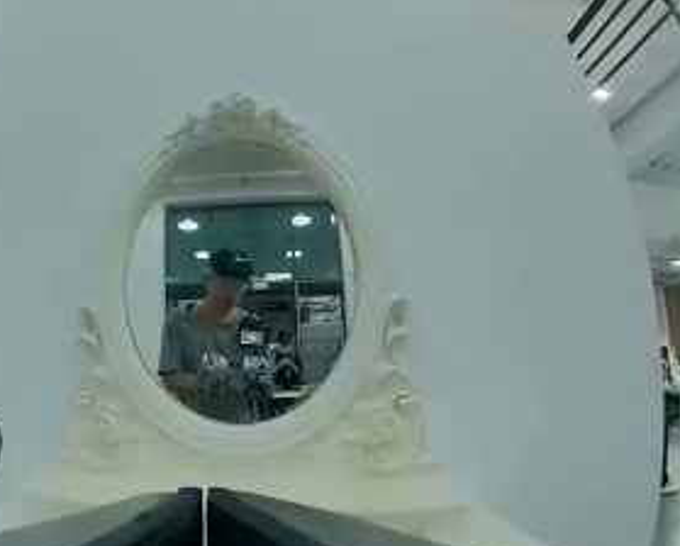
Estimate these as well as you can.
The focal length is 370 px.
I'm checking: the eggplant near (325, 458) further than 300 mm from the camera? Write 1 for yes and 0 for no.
I don't see any eggplant in this image.
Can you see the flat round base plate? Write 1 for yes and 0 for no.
0
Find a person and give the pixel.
(220, 335)
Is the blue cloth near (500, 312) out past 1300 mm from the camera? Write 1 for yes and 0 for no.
I'd need a view that shows the blue cloth, and this one doesn't.
